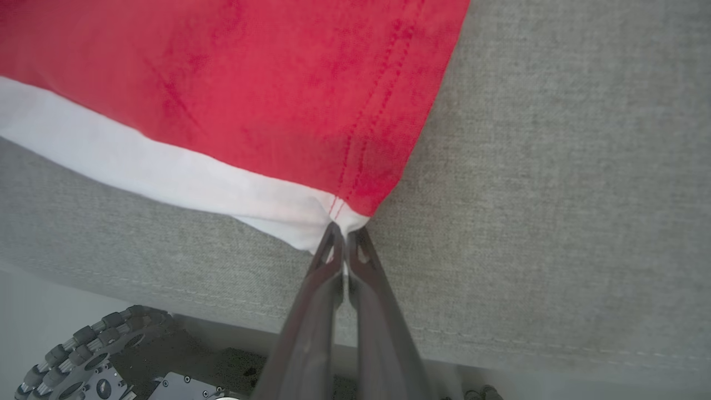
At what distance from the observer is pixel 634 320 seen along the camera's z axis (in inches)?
3.22

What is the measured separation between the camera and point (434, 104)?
3.26 inches

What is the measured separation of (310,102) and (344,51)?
0.018 metres

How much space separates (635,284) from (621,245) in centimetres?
1.4

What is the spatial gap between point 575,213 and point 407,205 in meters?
0.050

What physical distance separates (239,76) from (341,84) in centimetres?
3.5

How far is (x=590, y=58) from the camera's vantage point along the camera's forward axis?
76 mm

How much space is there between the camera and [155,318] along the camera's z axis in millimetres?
443

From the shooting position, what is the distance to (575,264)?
8.3 cm

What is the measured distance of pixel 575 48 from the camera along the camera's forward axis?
7.7cm

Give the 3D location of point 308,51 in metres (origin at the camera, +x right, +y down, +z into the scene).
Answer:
(-0.014, -0.046, 0.085)

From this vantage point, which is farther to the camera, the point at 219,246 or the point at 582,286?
the point at 219,246

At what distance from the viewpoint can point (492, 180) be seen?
0.085m

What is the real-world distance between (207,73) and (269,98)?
25mm

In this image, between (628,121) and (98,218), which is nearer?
(628,121)

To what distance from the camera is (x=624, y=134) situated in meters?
0.076

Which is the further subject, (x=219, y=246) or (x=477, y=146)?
(x=219, y=246)

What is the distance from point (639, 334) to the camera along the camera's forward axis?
8.2cm

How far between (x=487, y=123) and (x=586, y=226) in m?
0.043

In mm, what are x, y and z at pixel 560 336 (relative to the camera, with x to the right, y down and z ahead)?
(71, 47, 90)

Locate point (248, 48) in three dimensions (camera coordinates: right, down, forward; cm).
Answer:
(-3.5, -4.9, 8.8)
